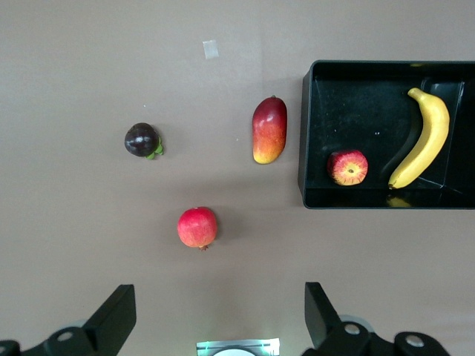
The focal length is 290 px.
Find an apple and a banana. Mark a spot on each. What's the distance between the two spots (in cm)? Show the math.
Apple: pixel (346, 165), depth ~ 51.0 cm
Banana: pixel (434, 111), depth ~ 51.4 cm
Gap in the image plane ~ 18.8 cm
Depth gap = 51.4 - 51.0 = 0.4 cm
Total distance = sqrt(gap in the image plane**2 + depth gap**2) = sqrt(18.8**2 + 0.4**2) = 18.8 cm
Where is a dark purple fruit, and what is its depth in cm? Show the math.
Position in the image: (142, 140)
Edges: (125, 140), (159, 140)
Apparent span = 159 - 125 = 34 px
Actual span ~ 6.1 cm
Depth = focal length * actual span / apparent span = 290 * 6.1 / 34 = 52.0 cm
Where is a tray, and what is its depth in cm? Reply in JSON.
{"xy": [357, 104], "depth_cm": 54.7}
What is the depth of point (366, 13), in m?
0.509
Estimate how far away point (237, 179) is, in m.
0.583
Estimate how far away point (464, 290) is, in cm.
64.3
